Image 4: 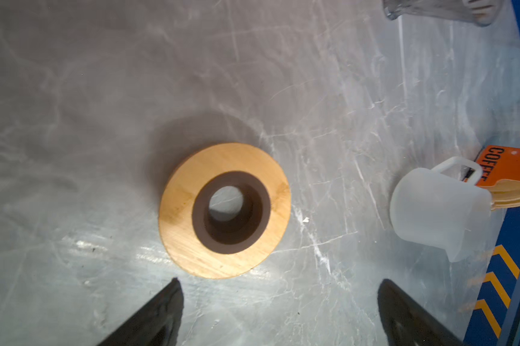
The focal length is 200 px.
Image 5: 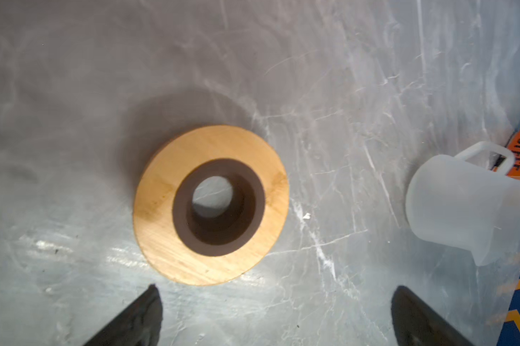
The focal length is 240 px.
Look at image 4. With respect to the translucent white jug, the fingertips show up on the left side of the frame.
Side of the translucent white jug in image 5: right.
